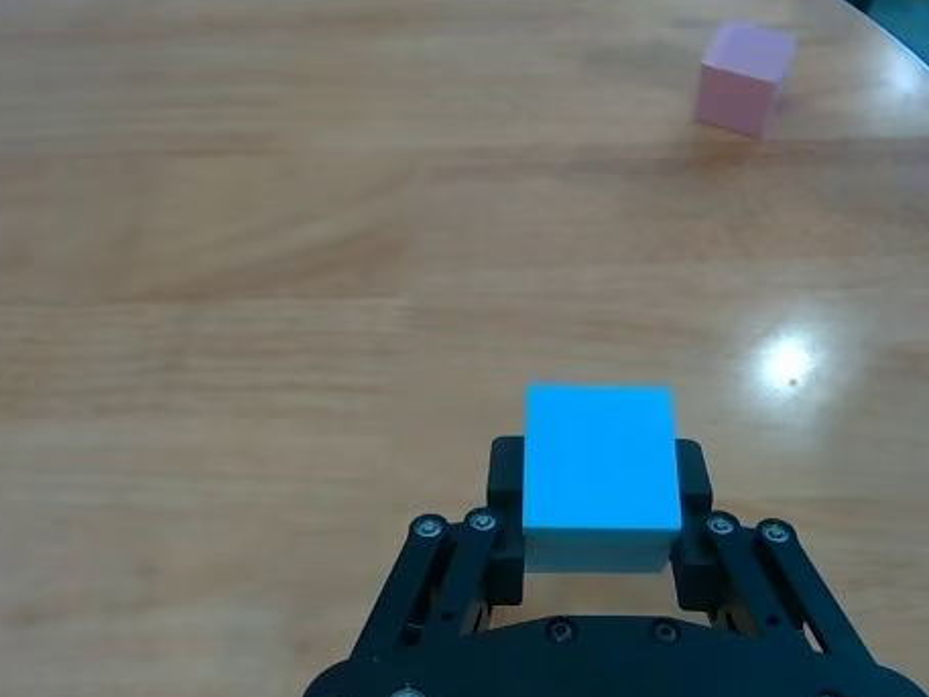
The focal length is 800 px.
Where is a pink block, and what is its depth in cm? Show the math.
Pixel: (747, 57)
Endpoints: (727, 128), (758, 24)
Span in pixels = sqrt((758 - 727)^2 + (128 - 24)^2) = 109 px
True span ≈ 4.3 cm
Distance from the camera = focal length * true span / span in pixels = 800 * 4.3 / 109 = 31.6 cm
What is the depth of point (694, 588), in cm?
14.2
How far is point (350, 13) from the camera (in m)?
0.393
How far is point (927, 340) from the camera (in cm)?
26.6
